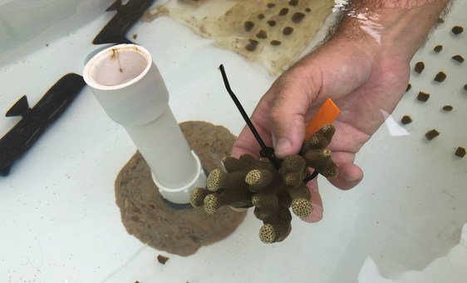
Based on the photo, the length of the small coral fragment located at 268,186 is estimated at 12.3 cm.
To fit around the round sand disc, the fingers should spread 16.6 cm.
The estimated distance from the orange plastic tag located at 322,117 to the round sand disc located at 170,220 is 25.4 cm.
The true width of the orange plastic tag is 1.5 cm.
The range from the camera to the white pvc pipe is 57.1 cm.
